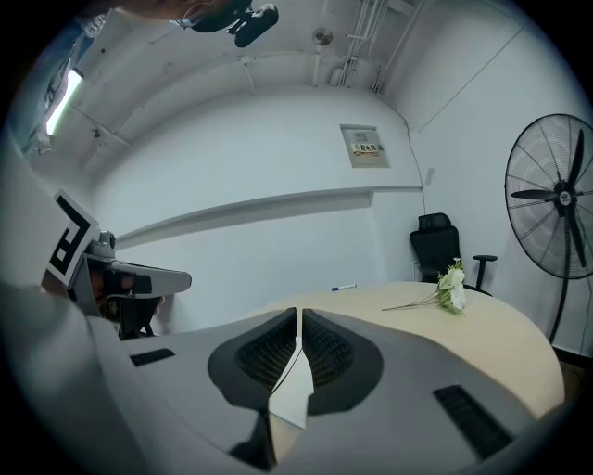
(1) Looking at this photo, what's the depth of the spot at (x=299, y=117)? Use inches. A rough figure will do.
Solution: 49 in
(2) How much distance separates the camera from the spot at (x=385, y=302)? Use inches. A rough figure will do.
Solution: 20 in
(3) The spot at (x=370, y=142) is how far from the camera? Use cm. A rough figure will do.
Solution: 128 cm
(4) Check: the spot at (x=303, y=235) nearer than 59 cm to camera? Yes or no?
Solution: No
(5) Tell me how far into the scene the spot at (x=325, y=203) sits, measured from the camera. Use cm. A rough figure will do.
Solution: 133 cm
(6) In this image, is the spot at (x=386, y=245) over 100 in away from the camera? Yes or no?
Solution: No
